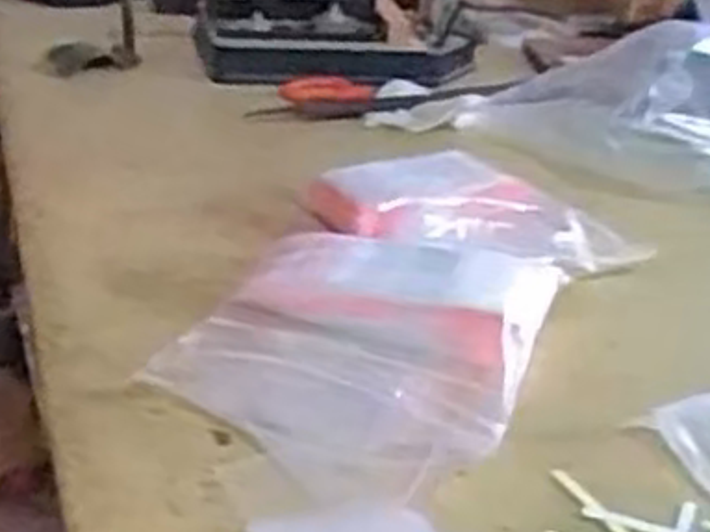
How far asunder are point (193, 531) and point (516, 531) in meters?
0.13

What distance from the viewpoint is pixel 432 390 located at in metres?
0.61

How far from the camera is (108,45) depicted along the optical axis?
1214 mm

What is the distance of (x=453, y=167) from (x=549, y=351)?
0.20m

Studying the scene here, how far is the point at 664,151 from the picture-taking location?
906 millimetres

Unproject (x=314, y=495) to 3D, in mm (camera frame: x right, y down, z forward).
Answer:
(-17, 97, 559)

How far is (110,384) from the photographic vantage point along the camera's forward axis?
24.76 inches

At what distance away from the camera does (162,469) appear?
582 mm

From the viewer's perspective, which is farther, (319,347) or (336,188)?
(336,188)

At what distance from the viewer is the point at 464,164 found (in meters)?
0.88

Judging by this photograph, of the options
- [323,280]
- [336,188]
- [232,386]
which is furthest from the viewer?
[336,188]

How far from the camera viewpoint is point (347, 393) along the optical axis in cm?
60.1

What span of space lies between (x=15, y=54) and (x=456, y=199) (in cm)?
52.9

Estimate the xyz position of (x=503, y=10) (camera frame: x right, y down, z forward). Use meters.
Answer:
(0.158, -0.273, 1.406)

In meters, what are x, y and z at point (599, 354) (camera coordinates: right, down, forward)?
(0.138, 0.050, 0.753)

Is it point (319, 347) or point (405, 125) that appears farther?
point (405, 125)

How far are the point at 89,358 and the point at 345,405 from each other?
13.8 cm

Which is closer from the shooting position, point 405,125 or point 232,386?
point 232,386

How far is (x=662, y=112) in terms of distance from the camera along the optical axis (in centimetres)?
87.6

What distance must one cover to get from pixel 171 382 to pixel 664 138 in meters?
0.43

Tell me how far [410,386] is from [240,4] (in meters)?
0.64

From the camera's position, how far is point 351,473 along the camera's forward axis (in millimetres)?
575

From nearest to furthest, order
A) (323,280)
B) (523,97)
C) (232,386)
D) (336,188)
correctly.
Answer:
(232,386) < (323,280) < (336,188) < (523,97)
